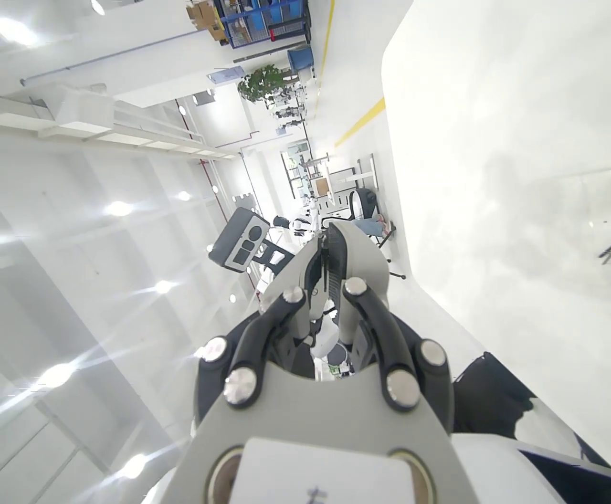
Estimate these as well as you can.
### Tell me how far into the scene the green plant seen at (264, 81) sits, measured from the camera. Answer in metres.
Roughly 4.666 m.

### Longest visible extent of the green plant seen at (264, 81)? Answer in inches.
My estimate is 40.9 in.

